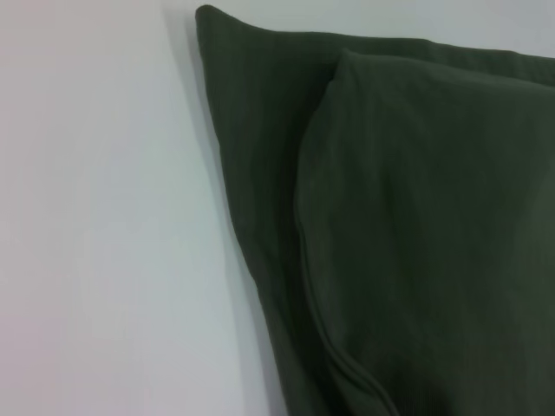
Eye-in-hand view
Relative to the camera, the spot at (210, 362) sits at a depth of 19.0 cm.
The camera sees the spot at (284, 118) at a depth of 24.5 cm.
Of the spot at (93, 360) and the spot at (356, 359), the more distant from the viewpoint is the spot at (356, 359).
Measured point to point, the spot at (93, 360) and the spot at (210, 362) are 4.0 cm apart.
